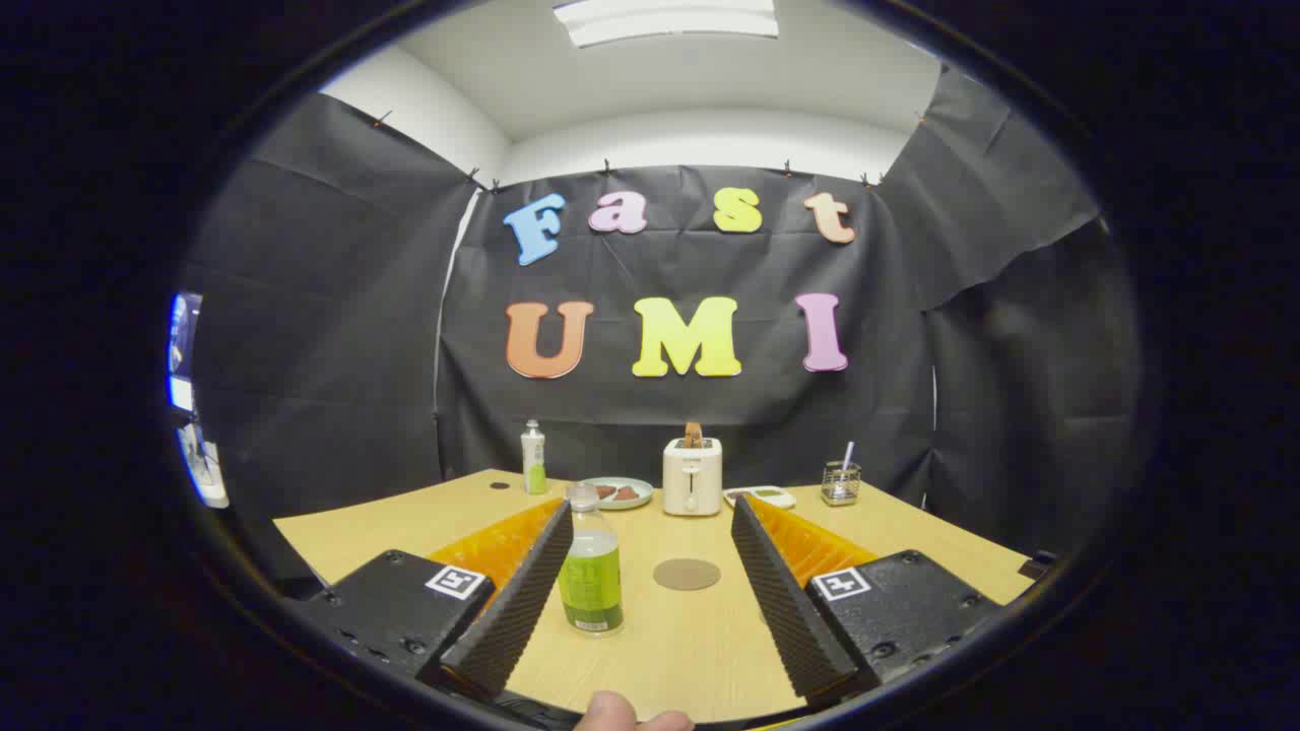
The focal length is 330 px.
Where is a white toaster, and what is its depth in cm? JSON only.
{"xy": [691, 475], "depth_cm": 60.8}
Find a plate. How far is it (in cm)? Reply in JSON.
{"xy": [618, 492], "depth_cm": 71.6}
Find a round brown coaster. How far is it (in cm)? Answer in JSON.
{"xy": [687, 575], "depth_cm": 35.9}
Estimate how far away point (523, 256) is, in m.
1.035
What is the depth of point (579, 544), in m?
0.218
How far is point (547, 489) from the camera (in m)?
0.740
